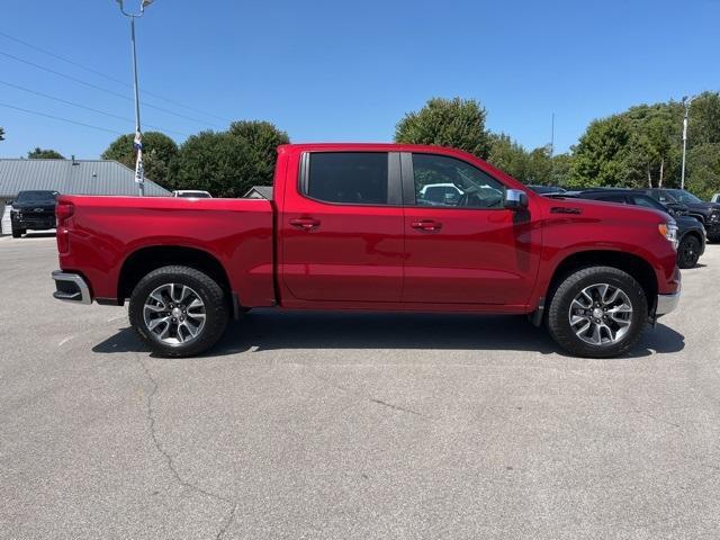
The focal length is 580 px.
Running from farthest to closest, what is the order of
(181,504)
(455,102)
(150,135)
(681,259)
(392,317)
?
(150,135)
(455,102)
(681,259)
(392,317)
(181,504)

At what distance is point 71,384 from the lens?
4699 mm

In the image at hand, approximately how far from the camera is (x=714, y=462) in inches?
131

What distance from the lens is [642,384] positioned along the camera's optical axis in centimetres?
470

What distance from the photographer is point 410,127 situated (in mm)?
51938

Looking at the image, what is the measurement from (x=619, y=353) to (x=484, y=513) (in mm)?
3138

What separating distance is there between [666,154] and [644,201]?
180 ft

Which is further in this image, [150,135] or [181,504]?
[150,135]

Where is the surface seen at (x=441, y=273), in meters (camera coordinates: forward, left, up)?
(5.21, -0.73, -0.04)

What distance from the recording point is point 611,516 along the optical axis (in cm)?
281

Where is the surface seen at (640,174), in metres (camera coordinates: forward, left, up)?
(56.25, -27.30, 9.25)

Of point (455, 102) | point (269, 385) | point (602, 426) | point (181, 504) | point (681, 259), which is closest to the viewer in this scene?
point (181, 504)

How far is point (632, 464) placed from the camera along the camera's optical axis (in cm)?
334

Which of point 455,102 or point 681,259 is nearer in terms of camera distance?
point 681,259

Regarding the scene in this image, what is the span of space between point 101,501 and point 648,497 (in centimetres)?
279

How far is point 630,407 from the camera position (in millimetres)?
4188

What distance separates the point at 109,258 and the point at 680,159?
70.3m

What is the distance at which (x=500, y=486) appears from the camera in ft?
10.1

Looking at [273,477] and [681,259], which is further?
[681,259]

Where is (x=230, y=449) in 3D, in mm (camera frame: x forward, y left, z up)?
(3508, 788, -1088)

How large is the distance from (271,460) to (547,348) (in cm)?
342

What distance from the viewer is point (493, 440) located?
11.9 ft

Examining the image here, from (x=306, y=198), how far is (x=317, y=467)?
264cm
